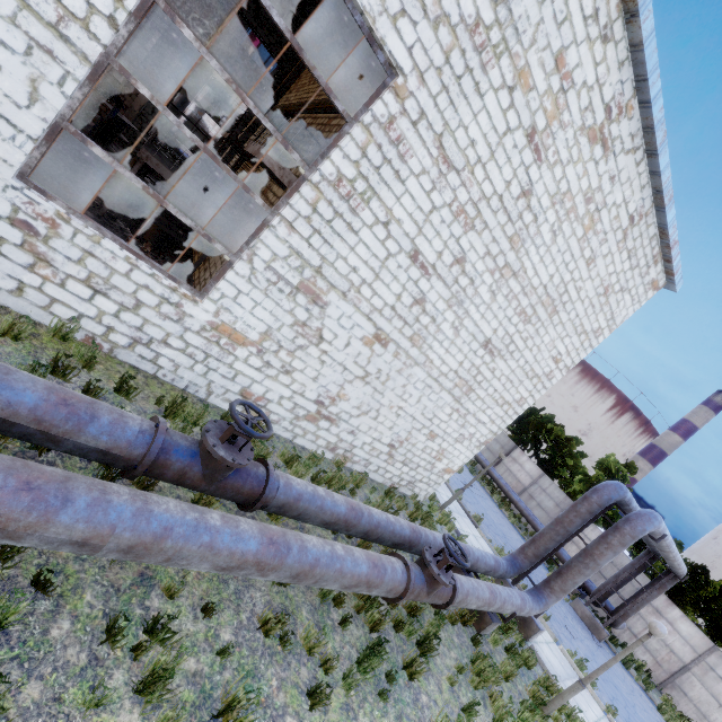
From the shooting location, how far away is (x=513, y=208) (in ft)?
26.5

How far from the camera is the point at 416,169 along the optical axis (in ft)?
22.4

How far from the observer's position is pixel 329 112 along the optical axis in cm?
1097

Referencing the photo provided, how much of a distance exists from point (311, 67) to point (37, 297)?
5591 mm

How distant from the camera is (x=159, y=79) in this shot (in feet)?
57.7

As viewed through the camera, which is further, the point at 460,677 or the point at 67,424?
the point at 460,677

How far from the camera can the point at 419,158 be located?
6.73 m

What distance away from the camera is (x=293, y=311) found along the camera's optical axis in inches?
293

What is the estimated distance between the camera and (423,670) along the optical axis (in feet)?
19.6

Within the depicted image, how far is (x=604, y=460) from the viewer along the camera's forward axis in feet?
90.9

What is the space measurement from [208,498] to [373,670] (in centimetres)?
349

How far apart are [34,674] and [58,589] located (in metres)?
0.68

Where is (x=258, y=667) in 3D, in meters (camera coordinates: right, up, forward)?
(-1.23, -3.68, 4.33)

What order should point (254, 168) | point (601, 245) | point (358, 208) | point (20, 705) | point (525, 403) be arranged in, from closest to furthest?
point (20, 705)
point (358, 208)
point (601, 245)
point (525, 403)
point (254, 168)

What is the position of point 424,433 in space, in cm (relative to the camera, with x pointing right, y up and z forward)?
(198, -226, 1122)

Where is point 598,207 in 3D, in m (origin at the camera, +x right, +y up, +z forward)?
(5.89, 3.82, 8.95)

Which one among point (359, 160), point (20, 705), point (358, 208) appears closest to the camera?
point (20, 705)

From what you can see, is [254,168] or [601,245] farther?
[254,168]

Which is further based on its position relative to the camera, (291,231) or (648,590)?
(648,590)

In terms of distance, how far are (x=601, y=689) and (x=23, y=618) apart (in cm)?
1745

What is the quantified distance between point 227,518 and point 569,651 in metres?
14.6

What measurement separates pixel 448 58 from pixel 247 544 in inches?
309

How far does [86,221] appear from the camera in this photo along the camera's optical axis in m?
5.54
